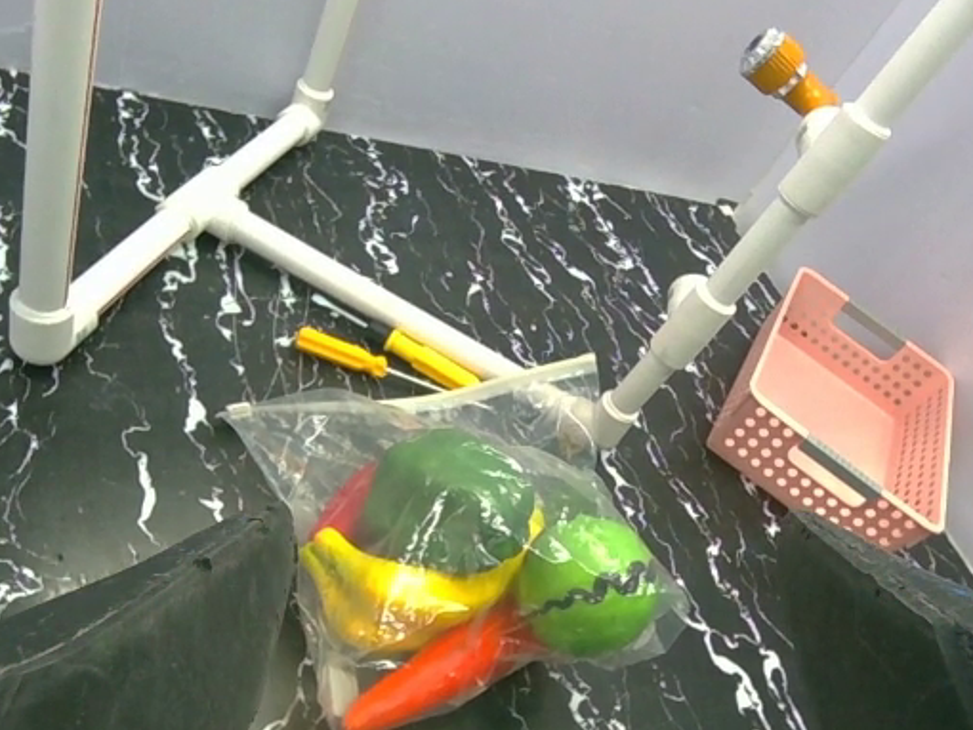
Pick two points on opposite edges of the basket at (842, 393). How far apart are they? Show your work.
Actual span ≈ 22.2 cm
Edges: (749, 355), (947, 484)
Apparent span = √((947 - 749)² + (484 - 355)²) = 236 px
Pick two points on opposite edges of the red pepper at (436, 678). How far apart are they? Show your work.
Actual span ≈ 3.3 cm
Edges: (420, 652), (451, 704)
Apparent span = √((451 - 420)² + (704 - 652)²) = 61 px
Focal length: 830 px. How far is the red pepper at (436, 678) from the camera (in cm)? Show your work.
Distance = focal length × actual span / apparent span = 830 × 3.3 / 61 = 44.9 cm
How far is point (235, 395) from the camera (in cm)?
56.1
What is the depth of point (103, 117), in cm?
67.1
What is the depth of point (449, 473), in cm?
44.2
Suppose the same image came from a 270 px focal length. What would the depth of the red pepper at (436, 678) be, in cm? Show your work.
Distance = focal length × actual span / apparent span = 270 × 3.3 / 61 = 14.6 cm
